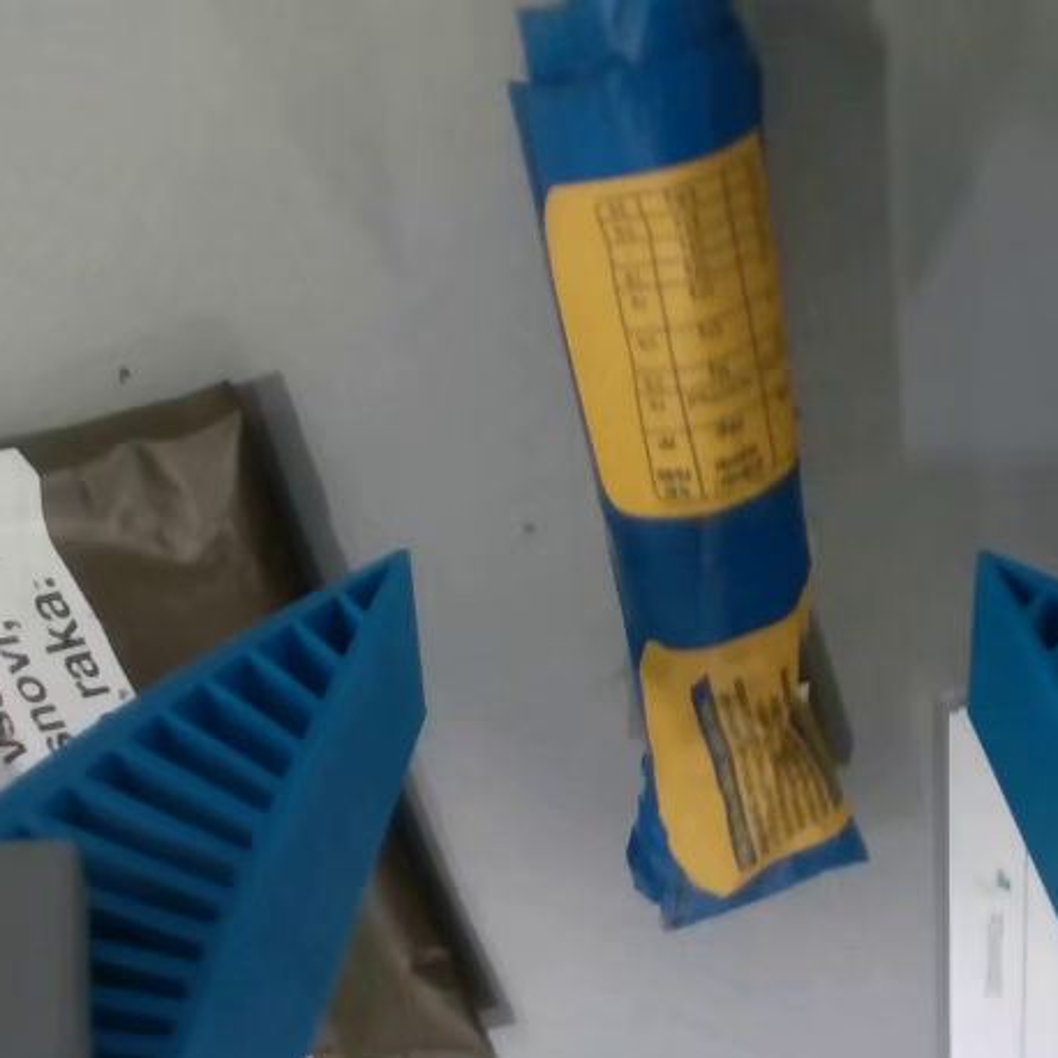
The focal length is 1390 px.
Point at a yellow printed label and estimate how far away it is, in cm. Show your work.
Position in the image: (661, 255)
Endpoints: (650, 173), (707, 513)
Size in pixels = sqrt((707 - 650)^2 + (513 - 173)^2) = 345 px
Real size: about 4.9 cm
Distance from the camera = focal length * real size / size in pixels = 1390 * 4.9 / 345 = 19.7 cm
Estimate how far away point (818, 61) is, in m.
0.210
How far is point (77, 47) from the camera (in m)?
0.211
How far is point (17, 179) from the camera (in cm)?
22.0
